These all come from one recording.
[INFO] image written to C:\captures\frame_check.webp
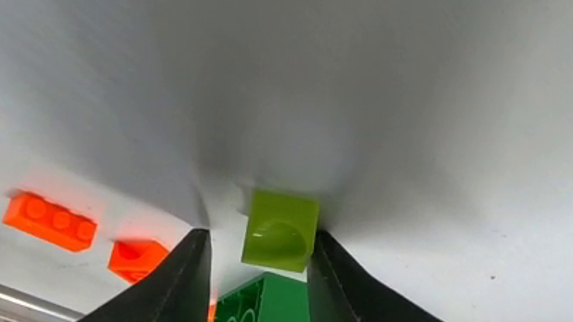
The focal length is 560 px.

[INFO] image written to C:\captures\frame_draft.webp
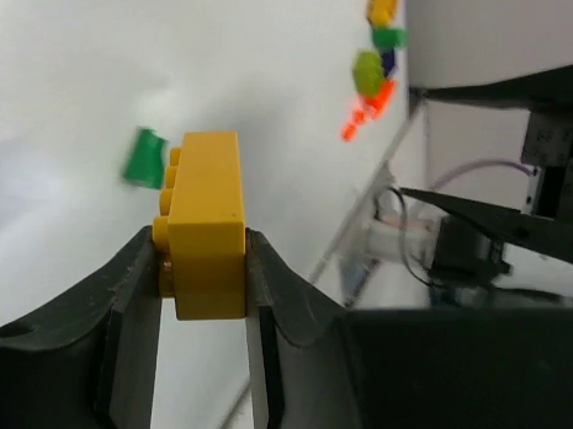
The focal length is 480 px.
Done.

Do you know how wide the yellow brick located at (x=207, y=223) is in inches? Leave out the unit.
0.8
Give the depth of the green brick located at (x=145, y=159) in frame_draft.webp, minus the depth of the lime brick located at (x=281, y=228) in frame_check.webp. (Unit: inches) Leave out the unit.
5.8
